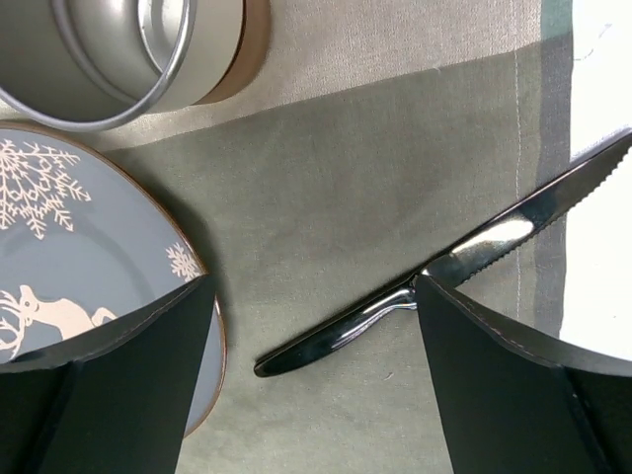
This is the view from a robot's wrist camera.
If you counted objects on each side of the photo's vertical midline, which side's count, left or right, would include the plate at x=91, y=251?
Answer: left
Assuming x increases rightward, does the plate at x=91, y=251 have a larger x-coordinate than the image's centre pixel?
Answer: no
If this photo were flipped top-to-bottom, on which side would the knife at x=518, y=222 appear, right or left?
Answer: right
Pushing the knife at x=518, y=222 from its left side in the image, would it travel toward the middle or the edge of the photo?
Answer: the edge
